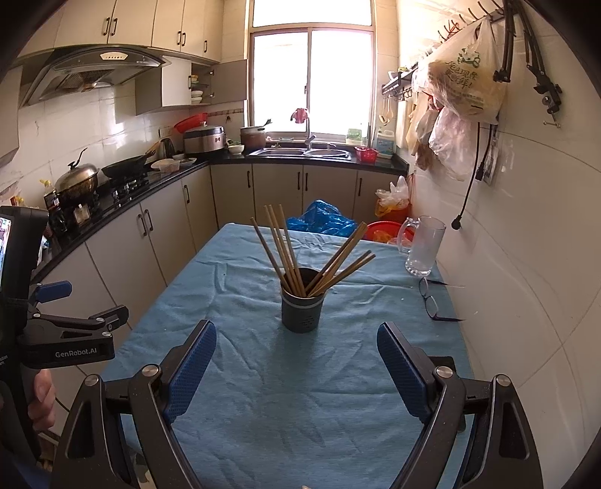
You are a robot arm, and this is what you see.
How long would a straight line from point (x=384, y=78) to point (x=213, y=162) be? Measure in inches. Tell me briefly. I get 62.0 in.
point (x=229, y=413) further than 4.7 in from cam Yes.
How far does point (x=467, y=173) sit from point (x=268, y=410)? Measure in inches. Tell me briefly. About 31.9 in, straight-line.
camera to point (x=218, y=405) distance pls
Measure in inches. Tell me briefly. I'd estimate 11.5 in.
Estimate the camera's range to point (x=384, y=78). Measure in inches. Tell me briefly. Somewhere near 53.7 in.
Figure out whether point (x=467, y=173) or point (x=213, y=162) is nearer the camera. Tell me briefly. That would be point (x=467, y=173).
